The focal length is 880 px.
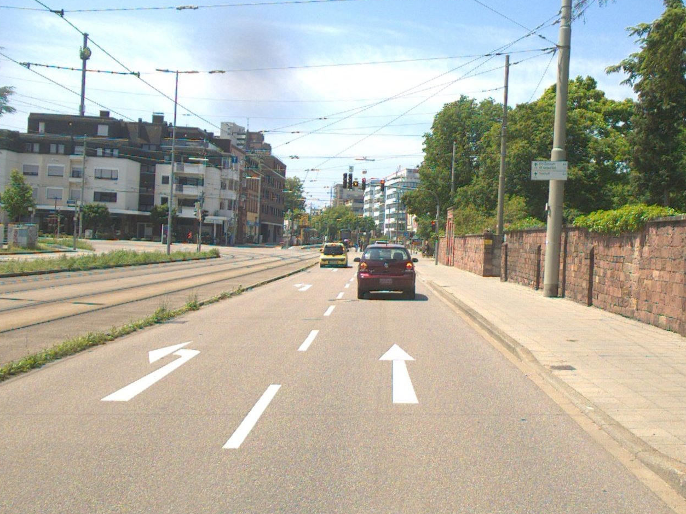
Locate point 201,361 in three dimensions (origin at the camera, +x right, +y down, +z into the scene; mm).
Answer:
(-1782, 1251, 11352)

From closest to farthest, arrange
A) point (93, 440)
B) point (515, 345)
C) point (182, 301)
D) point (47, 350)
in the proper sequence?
1. point (93, 440)
2. point (47, 350)
3. point (515, 345)
4. point (182, 301)

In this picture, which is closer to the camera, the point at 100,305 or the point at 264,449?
the point at 264,449

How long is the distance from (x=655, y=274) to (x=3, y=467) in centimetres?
1302

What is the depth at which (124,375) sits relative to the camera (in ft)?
33.4

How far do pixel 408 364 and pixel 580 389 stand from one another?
2.55 metres

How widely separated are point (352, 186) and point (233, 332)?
5093cm

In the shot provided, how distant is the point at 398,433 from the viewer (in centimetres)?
719

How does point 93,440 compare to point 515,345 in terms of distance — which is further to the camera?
point 515,345

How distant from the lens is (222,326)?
16.0m

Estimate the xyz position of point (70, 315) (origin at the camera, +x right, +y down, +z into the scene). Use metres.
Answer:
(-5.03, 1.03, 16.89)

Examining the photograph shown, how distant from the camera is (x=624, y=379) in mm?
9662

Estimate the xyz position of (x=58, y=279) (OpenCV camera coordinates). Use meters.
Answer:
(-8.65, 0.65, 27.80)

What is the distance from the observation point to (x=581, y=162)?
61.5 m

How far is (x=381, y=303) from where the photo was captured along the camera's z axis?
21859 millimetres

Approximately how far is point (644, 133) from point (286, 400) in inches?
1161

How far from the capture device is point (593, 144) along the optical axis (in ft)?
207

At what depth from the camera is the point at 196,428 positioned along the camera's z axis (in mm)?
7453

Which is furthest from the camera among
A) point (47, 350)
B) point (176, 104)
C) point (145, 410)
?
point (176, 104)

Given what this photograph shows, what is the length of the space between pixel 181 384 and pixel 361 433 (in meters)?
3.17

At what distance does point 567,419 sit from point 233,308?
12961mm

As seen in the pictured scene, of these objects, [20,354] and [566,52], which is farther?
[566,52]

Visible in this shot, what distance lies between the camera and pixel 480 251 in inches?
1685
